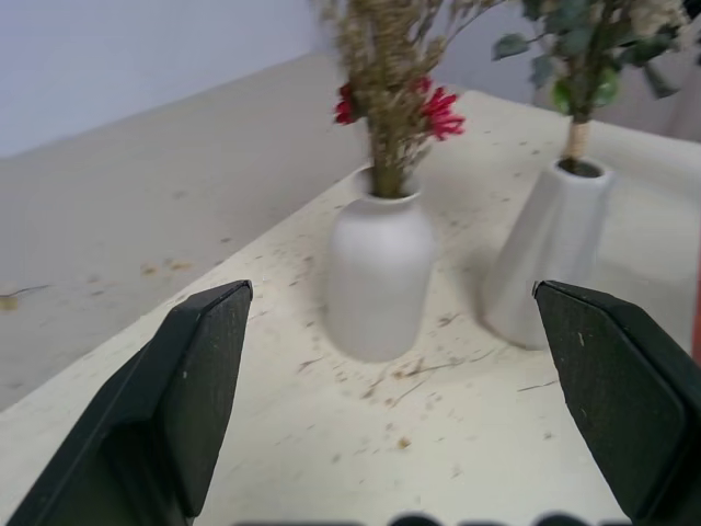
Query: Find the round vase and give the pixel.
Result: (x=378, y=275)
Query: How far away from the viewer does the tapered vase sit? Tell me briefly.
Result: Roughly 30.6 cm.
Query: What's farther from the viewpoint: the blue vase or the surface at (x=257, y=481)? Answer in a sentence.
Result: This photo doesn't show any blue vase.
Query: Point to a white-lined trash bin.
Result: I can't answer that: there isn't a white-lined trash bin in the photo.
